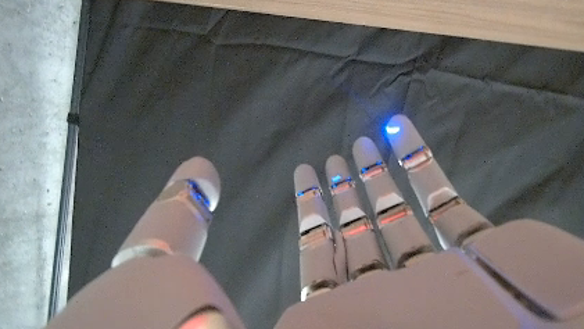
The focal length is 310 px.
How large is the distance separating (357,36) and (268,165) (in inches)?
11.24

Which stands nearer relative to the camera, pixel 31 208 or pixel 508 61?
pixel 508 61

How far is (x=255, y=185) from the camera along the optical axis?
674 millimetres

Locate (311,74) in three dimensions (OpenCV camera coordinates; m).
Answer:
(0.042, -0.156, 0.613)

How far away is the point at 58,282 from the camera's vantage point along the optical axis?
903 mm

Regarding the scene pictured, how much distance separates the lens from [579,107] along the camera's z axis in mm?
459

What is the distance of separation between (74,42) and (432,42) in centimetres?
87.0

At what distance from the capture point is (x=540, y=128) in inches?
18.91

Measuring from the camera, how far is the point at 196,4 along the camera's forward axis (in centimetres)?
69.7

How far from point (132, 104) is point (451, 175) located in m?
0.710

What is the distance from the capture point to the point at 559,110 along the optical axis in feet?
1.538

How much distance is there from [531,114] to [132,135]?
82.7 cm

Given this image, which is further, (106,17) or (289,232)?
(106,17)

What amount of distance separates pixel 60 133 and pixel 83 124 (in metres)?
0.099

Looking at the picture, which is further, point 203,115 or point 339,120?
point 203,115

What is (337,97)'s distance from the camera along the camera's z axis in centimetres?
59.7

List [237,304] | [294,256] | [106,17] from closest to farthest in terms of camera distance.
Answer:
[294,256], [237,304], [106,17]

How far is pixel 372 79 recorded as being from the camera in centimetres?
57.2

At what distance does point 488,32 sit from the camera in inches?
18.09

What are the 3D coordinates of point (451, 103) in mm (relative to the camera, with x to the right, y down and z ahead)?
(283, -98, 526)

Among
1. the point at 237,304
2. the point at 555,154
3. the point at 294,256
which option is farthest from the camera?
the point at 237,304

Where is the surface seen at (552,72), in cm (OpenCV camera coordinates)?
(42.5, -13.7, 46.9)

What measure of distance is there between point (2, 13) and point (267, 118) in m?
0.613
